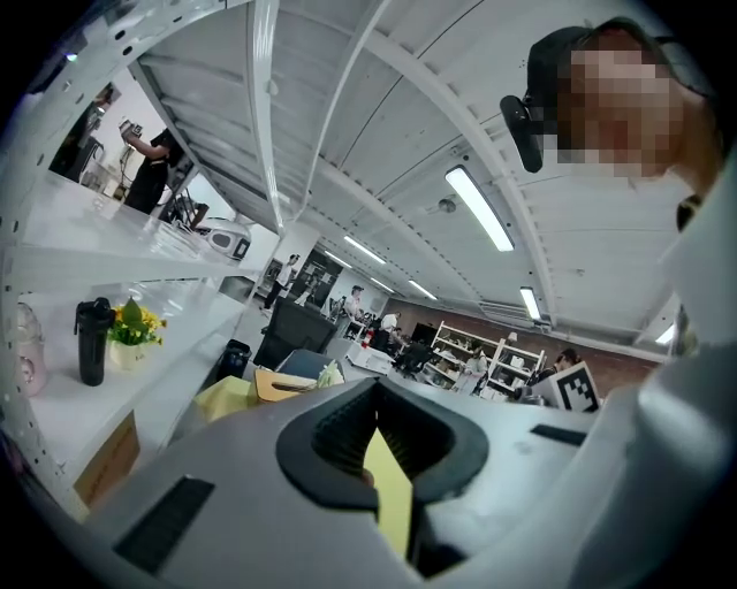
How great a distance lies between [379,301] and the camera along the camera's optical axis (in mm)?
5263

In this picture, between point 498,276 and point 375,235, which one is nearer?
point 498,276

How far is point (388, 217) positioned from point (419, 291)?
2837 millimetres

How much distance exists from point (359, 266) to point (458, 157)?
3.777 metres

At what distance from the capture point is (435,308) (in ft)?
17.735

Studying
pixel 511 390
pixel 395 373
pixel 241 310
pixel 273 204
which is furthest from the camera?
pixel 395 373

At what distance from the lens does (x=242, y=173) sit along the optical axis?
2.106ft

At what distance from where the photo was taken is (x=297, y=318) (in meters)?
1.194

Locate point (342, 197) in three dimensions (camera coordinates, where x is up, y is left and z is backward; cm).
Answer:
(194.4, 60.1, -320.1)

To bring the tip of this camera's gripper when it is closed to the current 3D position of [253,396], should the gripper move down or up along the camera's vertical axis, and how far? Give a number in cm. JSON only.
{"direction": "down", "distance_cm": 19.6}

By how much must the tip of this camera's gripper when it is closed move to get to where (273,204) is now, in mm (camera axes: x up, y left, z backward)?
(535, 539, -688)

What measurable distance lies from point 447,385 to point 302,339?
4.557 metres

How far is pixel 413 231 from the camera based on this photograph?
10.349 feet

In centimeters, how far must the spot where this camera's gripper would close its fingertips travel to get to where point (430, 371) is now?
553.6

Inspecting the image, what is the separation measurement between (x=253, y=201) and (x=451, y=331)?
209.01 inches

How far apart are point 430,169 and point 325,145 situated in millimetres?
1556

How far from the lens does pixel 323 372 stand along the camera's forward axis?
1.514ft

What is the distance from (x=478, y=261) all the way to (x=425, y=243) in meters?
1.086

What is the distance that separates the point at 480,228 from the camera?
7.226ft

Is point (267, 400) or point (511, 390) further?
point (511, 390)

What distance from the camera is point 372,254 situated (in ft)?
14.222

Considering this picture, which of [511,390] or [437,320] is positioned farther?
[437,320]

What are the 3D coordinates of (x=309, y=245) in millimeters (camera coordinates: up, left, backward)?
(1484, 1946, -5059)

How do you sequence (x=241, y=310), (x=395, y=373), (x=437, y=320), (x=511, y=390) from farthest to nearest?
(x=437, y=320) > (x=395, y=373) > (x=511, y=390) > (x=241, y=310)

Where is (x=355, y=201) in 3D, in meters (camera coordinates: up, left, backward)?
(1.805, 0.338, -3.160)

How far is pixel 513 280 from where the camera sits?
9.282ft

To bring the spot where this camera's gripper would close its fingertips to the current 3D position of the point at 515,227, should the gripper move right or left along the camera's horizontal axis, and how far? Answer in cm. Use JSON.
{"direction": "right", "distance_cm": 184.2}
